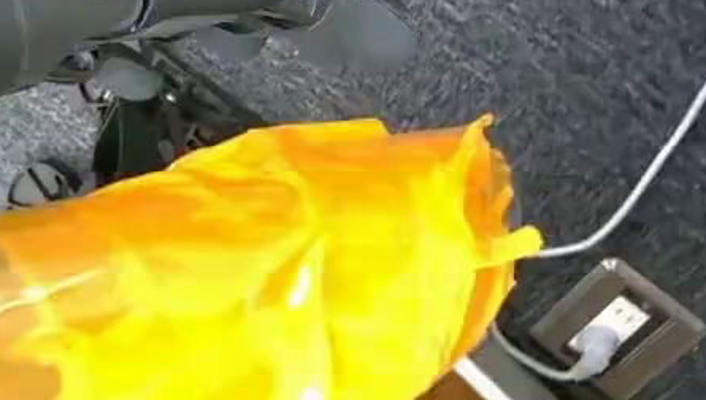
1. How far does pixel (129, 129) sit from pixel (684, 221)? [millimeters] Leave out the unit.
441
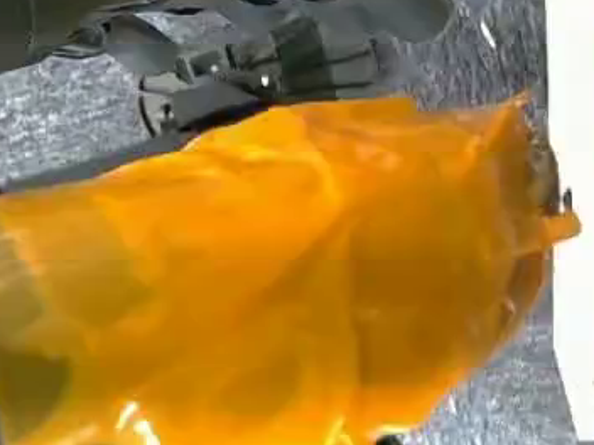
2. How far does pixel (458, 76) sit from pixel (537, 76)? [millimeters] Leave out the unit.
59
